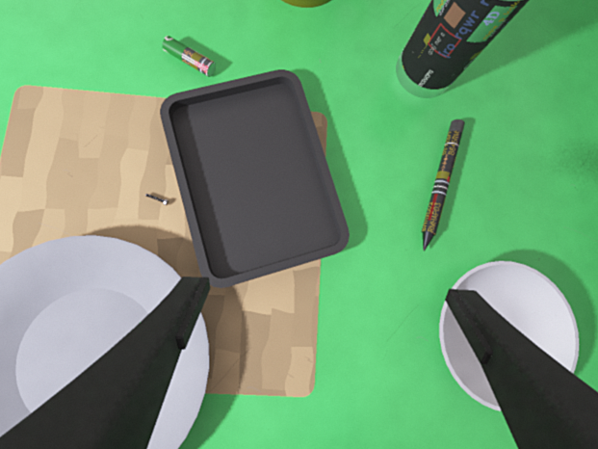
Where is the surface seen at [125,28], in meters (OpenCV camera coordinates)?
(-0.169, -0.191, 0.300)

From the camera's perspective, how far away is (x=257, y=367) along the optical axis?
0.853 feet

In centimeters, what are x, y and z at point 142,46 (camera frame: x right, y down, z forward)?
(-15.2, -17.2, 29.8)

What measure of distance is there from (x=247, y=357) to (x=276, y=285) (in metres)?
0.065

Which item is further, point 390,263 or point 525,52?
point 525,52

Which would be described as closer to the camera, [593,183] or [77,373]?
[77,373]

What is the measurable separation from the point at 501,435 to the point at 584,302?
0.146 meters

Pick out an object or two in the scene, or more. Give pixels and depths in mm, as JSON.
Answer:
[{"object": "plate", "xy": [76, 324], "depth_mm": 251}, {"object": "tray", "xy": [252, 177], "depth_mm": 282}, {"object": "bowl", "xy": [522, 309], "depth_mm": 280}, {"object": "marker", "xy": [442, 181], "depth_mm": 285}, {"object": "battery", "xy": [189, 56], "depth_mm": 286}, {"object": "bolt", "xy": [157, 198], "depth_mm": 272}]

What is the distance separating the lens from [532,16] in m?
0.336

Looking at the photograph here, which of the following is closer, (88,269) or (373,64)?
(88,269)

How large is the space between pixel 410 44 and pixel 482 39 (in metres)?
0.063

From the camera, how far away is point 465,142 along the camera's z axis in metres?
0.307

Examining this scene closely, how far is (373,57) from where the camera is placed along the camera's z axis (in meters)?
0.315

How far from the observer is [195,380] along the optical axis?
0.238 metres

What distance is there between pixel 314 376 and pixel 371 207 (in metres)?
0.158

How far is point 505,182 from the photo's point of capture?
303 mm

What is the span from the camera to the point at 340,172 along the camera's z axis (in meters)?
0.293

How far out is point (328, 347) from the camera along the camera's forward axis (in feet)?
0.876
